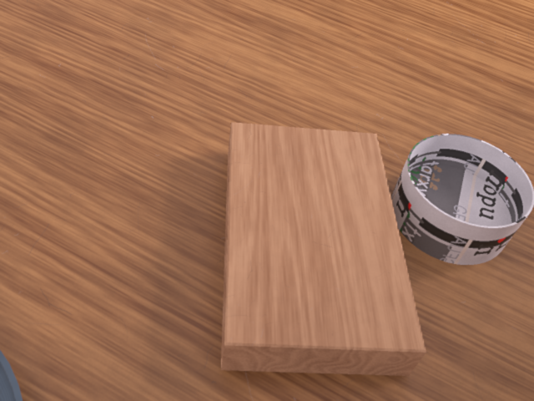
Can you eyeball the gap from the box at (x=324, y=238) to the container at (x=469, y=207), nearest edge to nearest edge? 0.009 meters
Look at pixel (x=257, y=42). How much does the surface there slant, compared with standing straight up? 90°
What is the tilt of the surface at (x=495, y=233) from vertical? 0°
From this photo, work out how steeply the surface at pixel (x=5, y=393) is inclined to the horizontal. 34°
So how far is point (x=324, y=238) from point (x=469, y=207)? 0.102 meters
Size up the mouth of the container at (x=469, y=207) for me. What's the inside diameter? 0.067 meters
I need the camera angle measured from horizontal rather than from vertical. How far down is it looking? 48°
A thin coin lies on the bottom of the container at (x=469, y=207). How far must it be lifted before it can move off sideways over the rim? 0.024 meters
